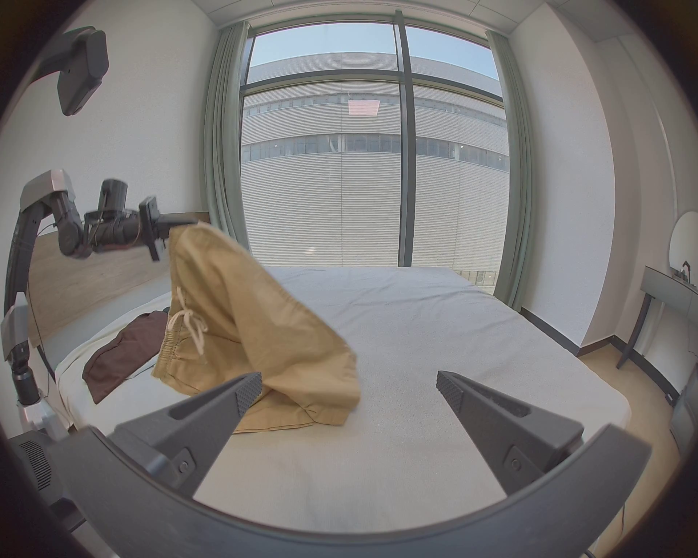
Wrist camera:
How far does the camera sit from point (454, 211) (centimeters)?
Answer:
Estimated at 135.3 cm.
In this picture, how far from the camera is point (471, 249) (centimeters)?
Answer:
Approximately 143.2 cm.
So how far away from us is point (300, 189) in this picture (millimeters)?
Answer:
1413 mm from the camera.
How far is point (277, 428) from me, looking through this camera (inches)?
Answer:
Depth: 11.4 in.
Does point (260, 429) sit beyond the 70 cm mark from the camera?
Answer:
No.
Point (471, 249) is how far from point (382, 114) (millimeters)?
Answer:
I'd say 1373 mm.
